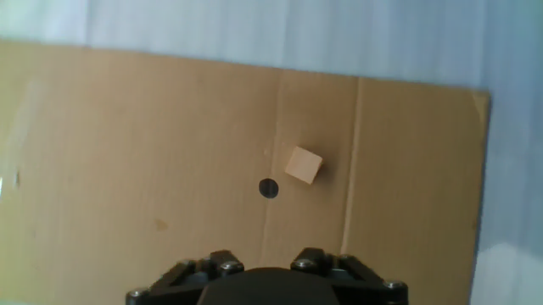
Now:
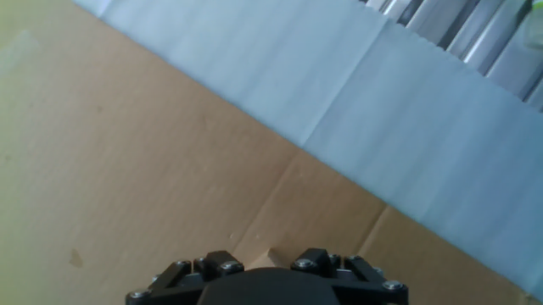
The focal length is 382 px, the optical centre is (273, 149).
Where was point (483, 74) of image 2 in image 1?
out of view
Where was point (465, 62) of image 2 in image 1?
out of view
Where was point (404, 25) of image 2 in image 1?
out of view
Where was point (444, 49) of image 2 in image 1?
out of view
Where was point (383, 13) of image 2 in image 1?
out of view
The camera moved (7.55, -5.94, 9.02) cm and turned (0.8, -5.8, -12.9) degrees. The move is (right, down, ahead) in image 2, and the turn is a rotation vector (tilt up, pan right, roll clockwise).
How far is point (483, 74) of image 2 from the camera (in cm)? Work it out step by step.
In image 1: out of view, so can't triangulate
Depth by eye ≈ 32.4 cm
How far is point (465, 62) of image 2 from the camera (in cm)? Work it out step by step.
In image 1: out of view, so can't triangulate
Depth by eye ≈ 32.5 cm
